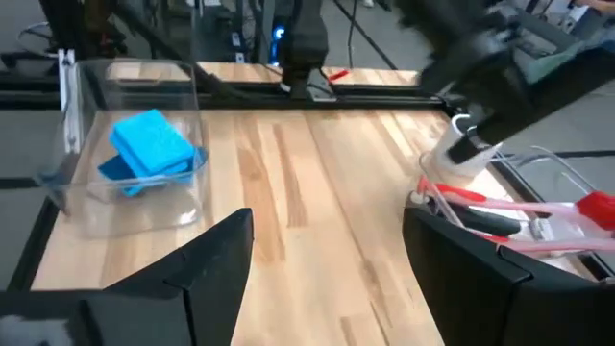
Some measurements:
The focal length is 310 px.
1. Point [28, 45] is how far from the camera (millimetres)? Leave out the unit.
2079
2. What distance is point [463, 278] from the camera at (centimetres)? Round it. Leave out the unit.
7
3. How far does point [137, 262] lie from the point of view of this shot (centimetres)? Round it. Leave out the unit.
36
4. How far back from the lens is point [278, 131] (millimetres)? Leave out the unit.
583
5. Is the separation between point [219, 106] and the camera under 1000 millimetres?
Yep
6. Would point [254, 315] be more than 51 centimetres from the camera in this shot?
Nope
